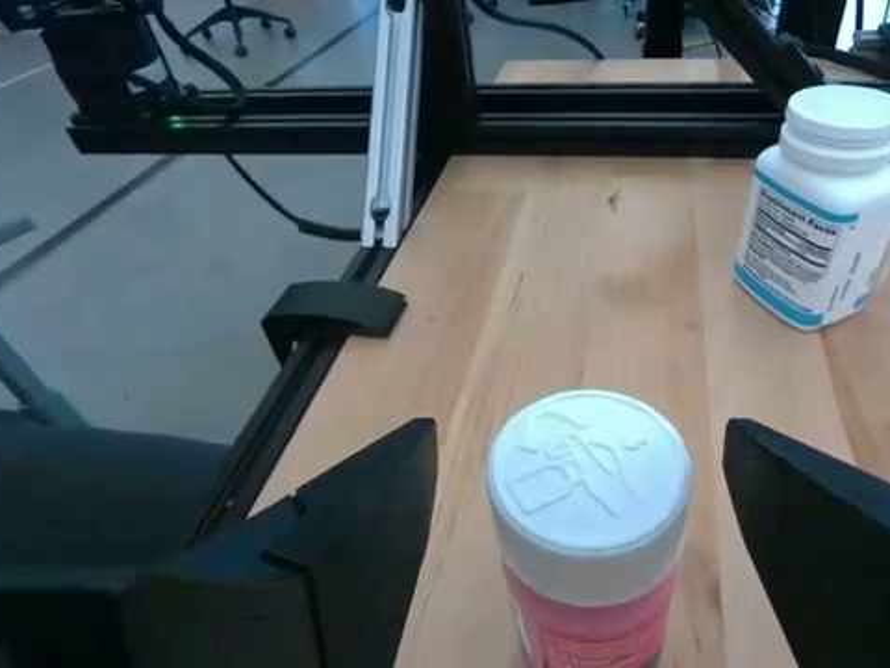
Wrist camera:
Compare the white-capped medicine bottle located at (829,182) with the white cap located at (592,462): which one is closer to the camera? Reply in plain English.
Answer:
It looks like the white cap is nearer.
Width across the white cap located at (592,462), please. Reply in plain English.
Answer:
My estimate is 3.5 centimeters.
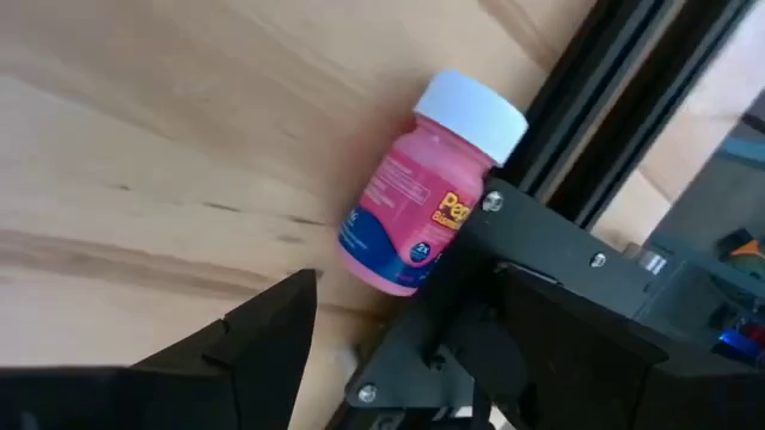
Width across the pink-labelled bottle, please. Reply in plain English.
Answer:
My estimate is 3.6 centimeters.
